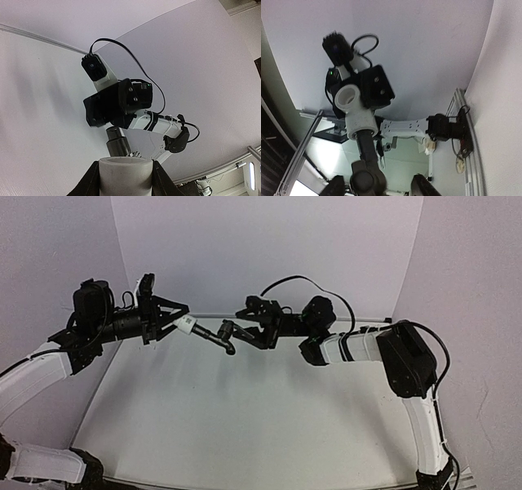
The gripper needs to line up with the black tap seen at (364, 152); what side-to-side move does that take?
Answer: Left by 0.6 inches
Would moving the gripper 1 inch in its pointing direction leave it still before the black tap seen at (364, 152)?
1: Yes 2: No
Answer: 1
